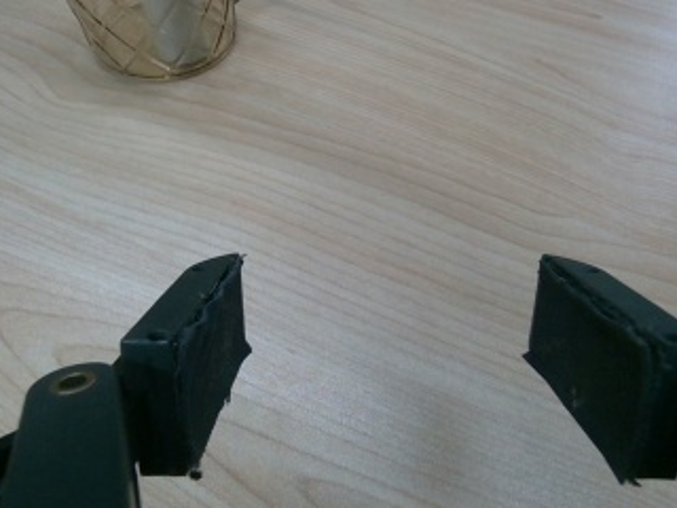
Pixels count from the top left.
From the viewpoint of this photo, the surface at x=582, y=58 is 23.5 cm away.
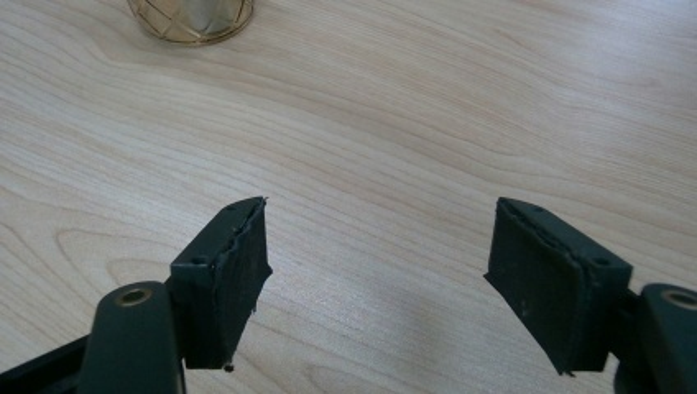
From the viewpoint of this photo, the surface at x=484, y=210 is 16.1 cm away.
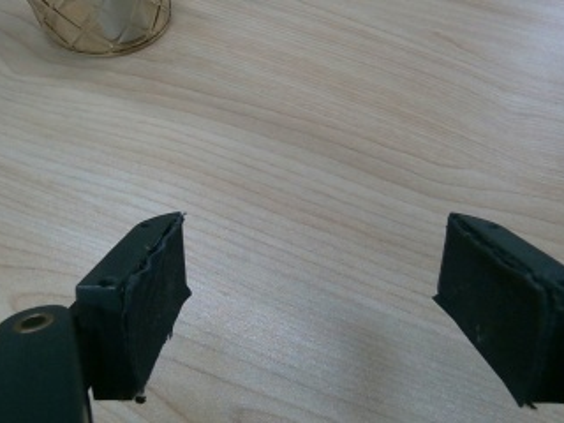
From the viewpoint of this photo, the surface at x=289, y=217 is 15.7 cm away.
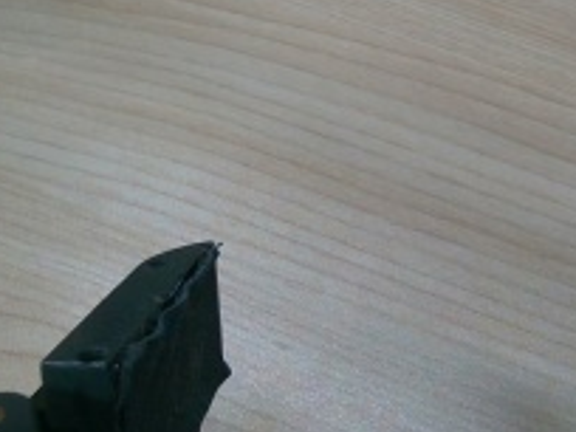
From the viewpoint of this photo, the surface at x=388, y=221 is 14.7 cm away.
